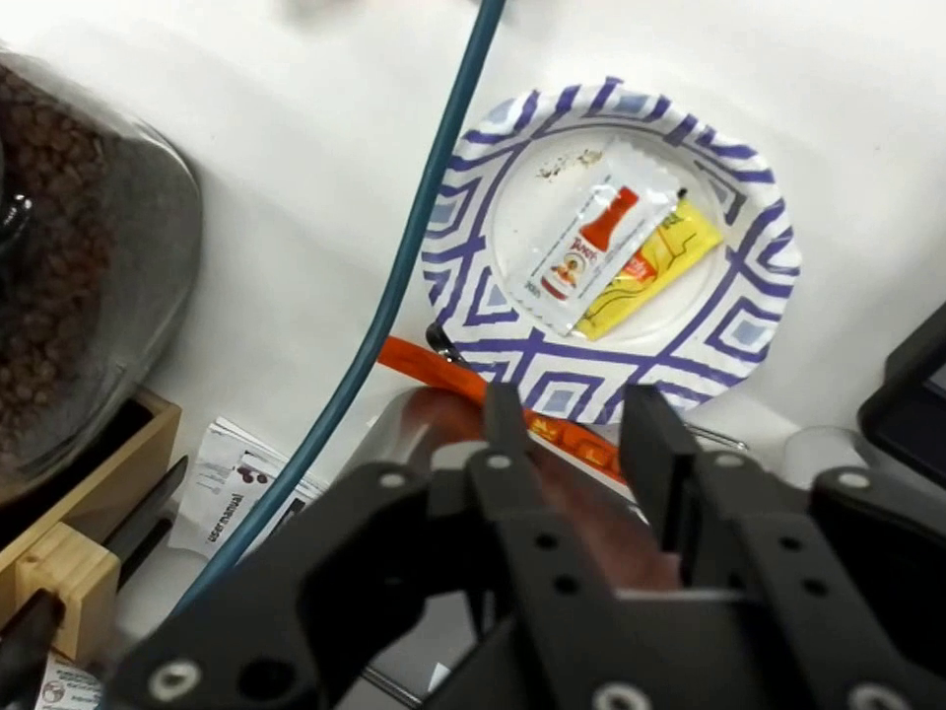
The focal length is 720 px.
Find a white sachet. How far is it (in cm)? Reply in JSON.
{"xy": [594, 238], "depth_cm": 31.7}
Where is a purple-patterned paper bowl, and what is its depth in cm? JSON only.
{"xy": [752, 329], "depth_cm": 28.3}
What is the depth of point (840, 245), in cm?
29.0
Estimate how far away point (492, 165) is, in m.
0.297
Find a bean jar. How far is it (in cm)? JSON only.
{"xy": [56, 325], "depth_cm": 29.7}
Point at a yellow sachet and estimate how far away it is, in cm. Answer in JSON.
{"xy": [669, 255], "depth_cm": 30.8}
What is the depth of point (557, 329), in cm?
34.5
